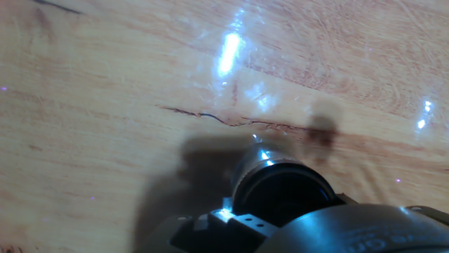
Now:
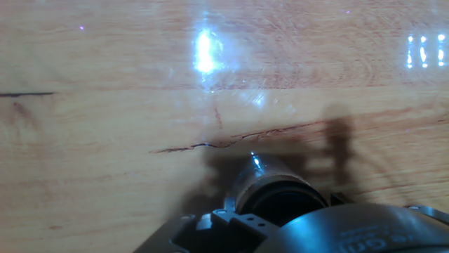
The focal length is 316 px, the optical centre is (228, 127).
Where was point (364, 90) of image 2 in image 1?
[385, 115]
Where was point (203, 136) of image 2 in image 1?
[214, 108]
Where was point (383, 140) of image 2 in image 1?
[387, 171]
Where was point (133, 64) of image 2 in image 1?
[169, 12]
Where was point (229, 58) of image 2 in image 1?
[265, 39]
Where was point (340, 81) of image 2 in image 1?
[366, 99]
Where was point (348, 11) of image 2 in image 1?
[396, 33]
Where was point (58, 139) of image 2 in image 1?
[69, 61]
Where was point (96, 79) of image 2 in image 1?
[127, 14]
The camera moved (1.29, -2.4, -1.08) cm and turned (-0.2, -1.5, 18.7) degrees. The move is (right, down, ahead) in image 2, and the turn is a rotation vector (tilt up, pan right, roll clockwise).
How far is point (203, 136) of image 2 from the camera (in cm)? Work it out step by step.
Same point in image 1: (214, 108)
Lens distortion: small
Corrected for the turn = (214, 108) rotated by (0.2, 1.5, -18.7) degrees = (217, 111)
Parallax in y = 111 - 136 = -25 px
Pixels from centre = 111 - 127 = -16 px
Depth = (focal length × move down - pixels from centre × move ahead) / parallax = (316 × (-2.4) - (-16) × (-1.08)) / (-25) = (-758.4 - 17.28) / (-25) = -775.68 / (-25) = 31.0 cm
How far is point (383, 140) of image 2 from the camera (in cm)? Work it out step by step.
Same point in image 1: (387, 171)
Lens distortion: small
Corrected for the turn = (387, 171) rotated by (0.2, 1.5, -18.7) degrees = (403, 115)
Parallax in y = 115 - 140 = -25 px
Pixels from centre = 115 - 127 = -12 px
Depth = (focal length × move down - pixels from centre × move ahead) / parallax = (316 × (-2.4) - (-12) × (-1.08)) / (-25) = (-758.4 - 12.96) / (-25) = -771.36 / (-25) = 30.9 cm
